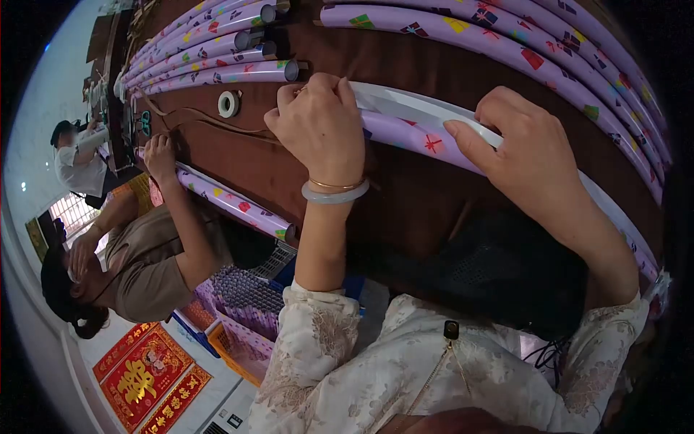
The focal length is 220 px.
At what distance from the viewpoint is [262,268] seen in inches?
52.58

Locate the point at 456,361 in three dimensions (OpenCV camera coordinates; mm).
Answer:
(134, 162, 193)

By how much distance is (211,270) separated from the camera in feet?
1.795

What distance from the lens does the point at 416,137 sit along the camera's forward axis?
0.639 feet

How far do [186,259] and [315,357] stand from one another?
428 mm

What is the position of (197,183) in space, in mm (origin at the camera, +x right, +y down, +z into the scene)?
(-306, -80, 399)

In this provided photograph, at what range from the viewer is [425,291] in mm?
304

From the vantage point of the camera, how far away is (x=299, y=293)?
0.944 ft

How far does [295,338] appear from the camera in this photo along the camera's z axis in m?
0.233

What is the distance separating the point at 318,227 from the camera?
23.1 cm

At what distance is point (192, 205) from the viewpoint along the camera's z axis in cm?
47.5

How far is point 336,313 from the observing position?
0.906ft

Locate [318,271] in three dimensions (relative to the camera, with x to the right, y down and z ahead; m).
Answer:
(-0.027, 0.063, 0.272)

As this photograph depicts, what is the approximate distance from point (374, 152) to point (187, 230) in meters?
0.483
